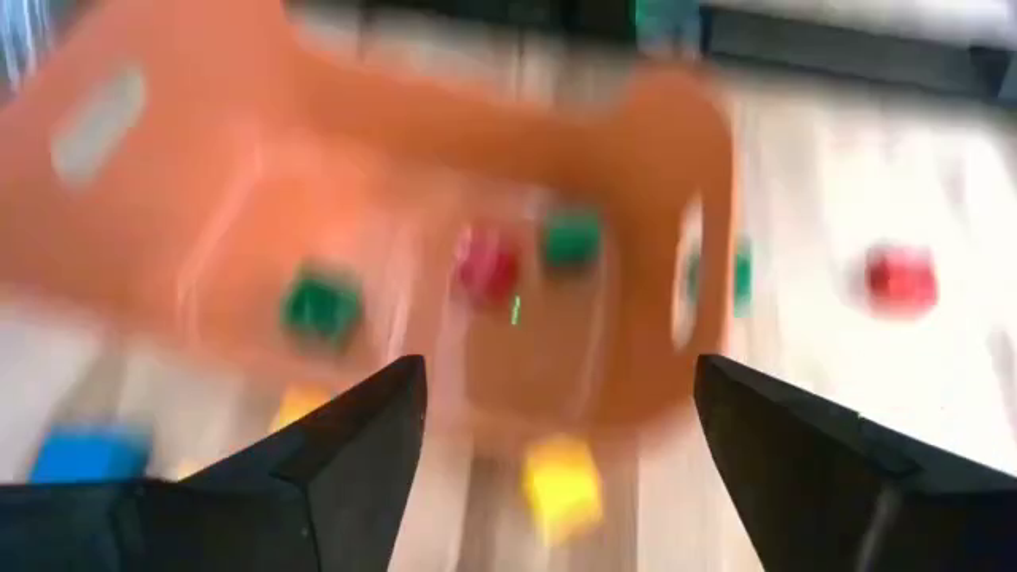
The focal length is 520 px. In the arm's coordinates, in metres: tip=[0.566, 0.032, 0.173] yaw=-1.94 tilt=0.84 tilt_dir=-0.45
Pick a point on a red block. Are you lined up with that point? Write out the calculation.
Red block: at (483, 261)
Spot straight below the gripper: (508, 476)
Error right in the image ≈ -0.017 m
Error up in the image ≈ 0.118 m
Image right, in the arm's axes = (cos(yaw), sin(yaw)) = (cos(-1.94), sin(-1.94)) = (-0.361, -0.933)
Image up, in the arm's axes = (-sin(yaw), cos(yaw)) = (0.933, -0.361)
Move = error right × image right + error up × image up = -0.017 × (-0.361, -0.933) + 0.118 × (0.933, -0.361) = (0.116, -0.027) m
Goal = tip + move = (0.566, 0.032) + (0.116, -0.027) = (0.682, 0.005) m
Distance to move = √(0.116² + (-0.027)²) = 0.119 m
Lined up (within 0.02 m)? 0.119 ≥ 0.02, so no
